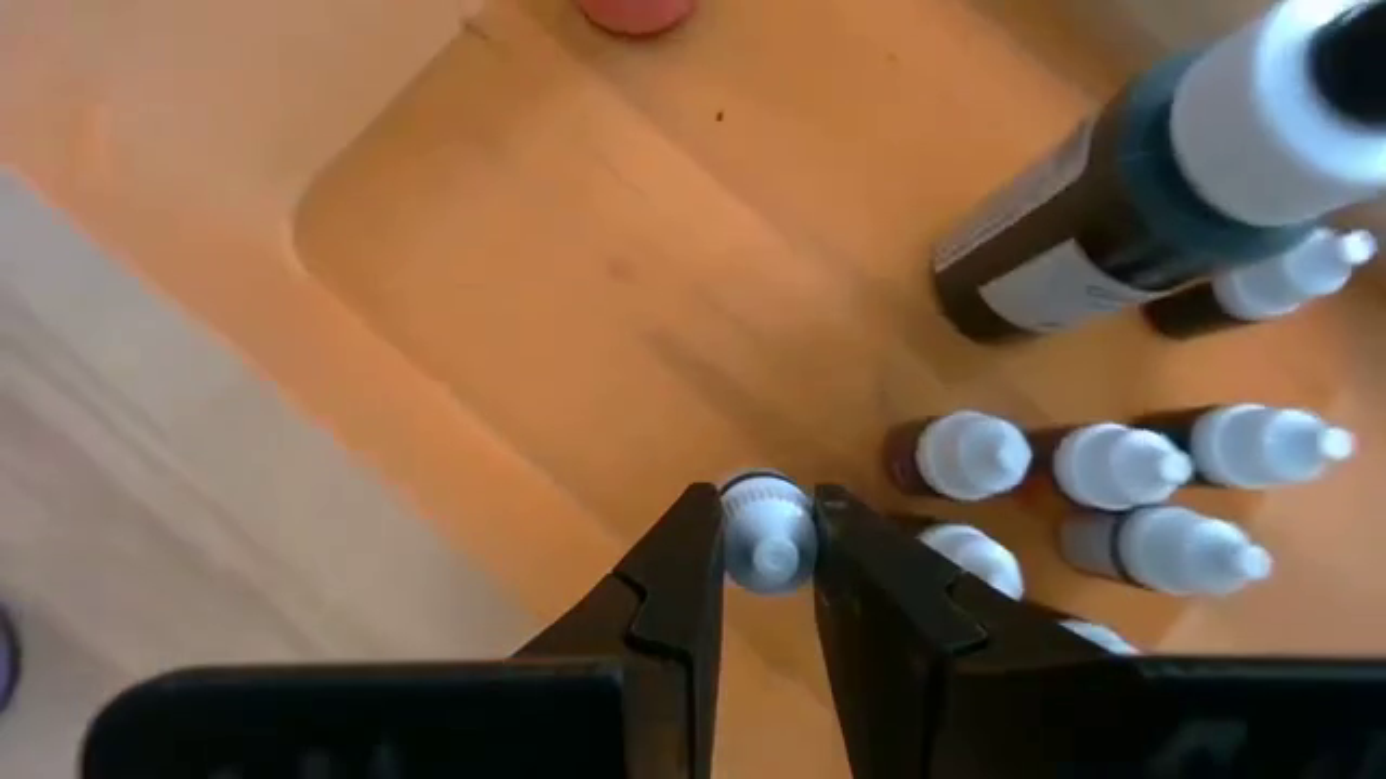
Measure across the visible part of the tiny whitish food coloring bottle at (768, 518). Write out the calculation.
True span: about 1.8 cm
Opposite edges: (767, 472), (771, 593)
Span in the image = sqrt((771 - 767)^2 + (593 - 472)^2) = 121 px
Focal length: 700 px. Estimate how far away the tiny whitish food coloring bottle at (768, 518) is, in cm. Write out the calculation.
Depth = focal length * true span / span in the image = 700 * 1.8 / 121 = 10.4 cm
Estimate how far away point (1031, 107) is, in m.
0.18
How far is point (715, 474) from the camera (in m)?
0.17
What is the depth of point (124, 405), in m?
0.16
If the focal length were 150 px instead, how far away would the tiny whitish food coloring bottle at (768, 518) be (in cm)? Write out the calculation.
Depth = focal length * true span / span in the image = 150 * 1.8 / 121 = 2.2 cm
